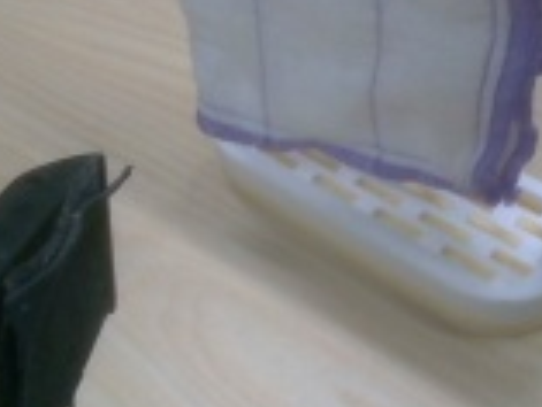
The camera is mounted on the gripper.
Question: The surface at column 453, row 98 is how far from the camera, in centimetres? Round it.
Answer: 21 cm.

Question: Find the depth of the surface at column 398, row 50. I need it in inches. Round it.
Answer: 8 in.

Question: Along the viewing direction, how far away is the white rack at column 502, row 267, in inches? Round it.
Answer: 11 in.

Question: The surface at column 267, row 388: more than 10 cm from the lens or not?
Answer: Yes.

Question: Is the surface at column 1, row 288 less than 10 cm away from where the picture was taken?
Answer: Yes.

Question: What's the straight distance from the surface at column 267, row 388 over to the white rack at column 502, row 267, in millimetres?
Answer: 95 mm.

